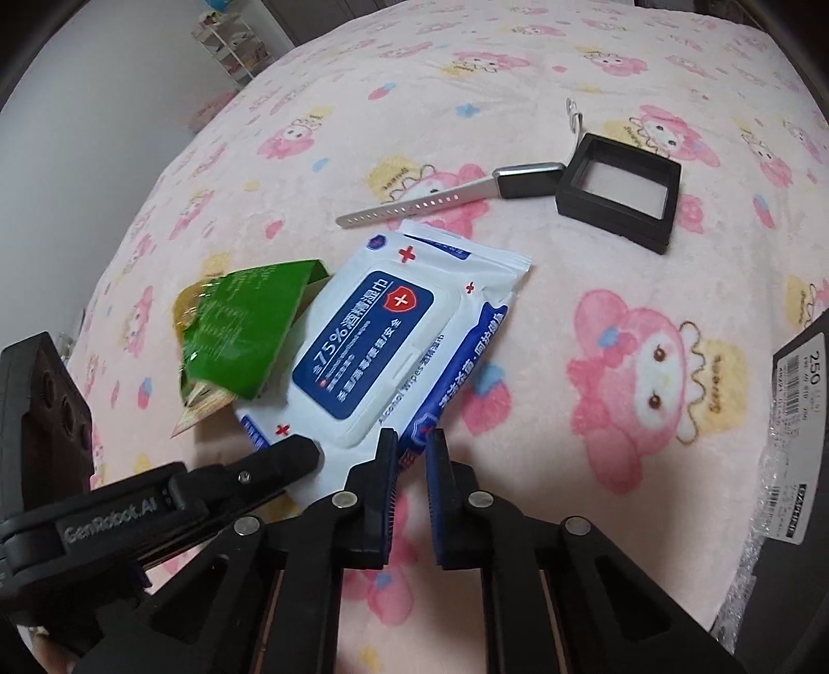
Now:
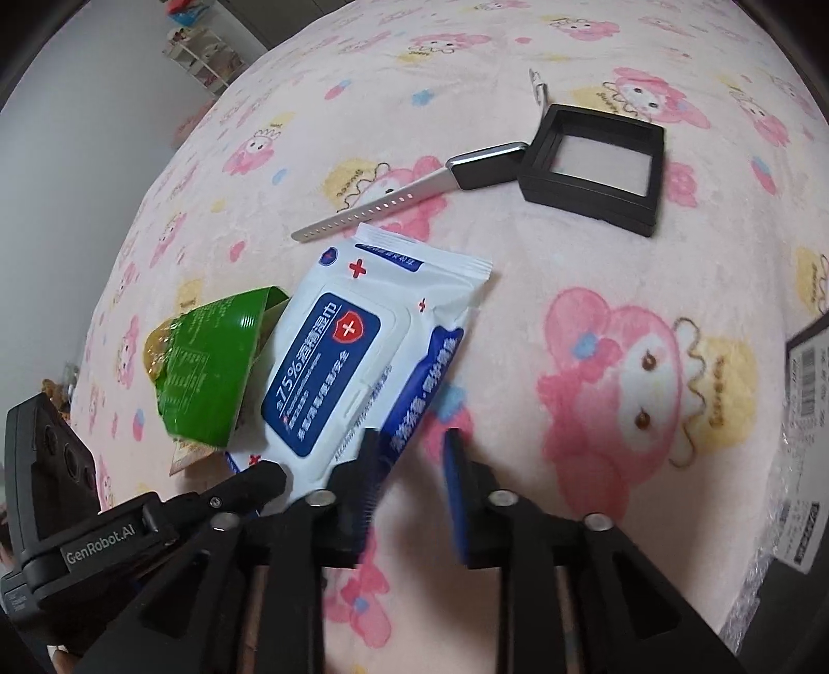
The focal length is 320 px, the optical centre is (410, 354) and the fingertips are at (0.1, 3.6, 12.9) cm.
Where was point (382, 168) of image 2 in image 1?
[428, 170]
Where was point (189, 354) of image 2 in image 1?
[226, 308]
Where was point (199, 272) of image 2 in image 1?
[228, 246]
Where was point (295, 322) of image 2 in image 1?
[339, 296]
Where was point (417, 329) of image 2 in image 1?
[466, 306]
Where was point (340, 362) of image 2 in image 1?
[392, 328]
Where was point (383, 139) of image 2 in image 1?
[428, 143]
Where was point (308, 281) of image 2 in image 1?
[354, 261]
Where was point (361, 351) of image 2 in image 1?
[413, 320]
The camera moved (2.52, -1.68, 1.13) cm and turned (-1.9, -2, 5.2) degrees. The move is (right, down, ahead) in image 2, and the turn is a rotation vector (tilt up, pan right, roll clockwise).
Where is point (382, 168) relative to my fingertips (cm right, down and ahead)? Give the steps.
Same point in image 1: (428, 170)
Lens distortion: too large to triangulate
Estimated depth ≈ 18.1 cm
Right of the camera ≈ -1.8 cm
Down from the camera ≈ -12.0 cm
Offset = (right, down, depth) − fingertips = (-1.8, -12.0, 18.1) − (0.1, 3.6, 12.9) = (-1.9, -15.6, 5.2) cm
Would closing now pinch that exact spot? no
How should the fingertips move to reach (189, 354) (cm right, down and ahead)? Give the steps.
Same point in image 1: (226, 308)
Lens distortion: too large to triangulate
Estimated depth ≈ 14.9 cm
Right of the camera ≈ -12.4 cm
Down from the camera ≈ 0.0 cm
Offset = (right, down, depth) − fingertips = (-12.4, 0.0, 14.9) − (0.1, 3.6, 12.9) = (-12.5, -3.6, 2.0) cm
Would closing now pinch that exact spot? no
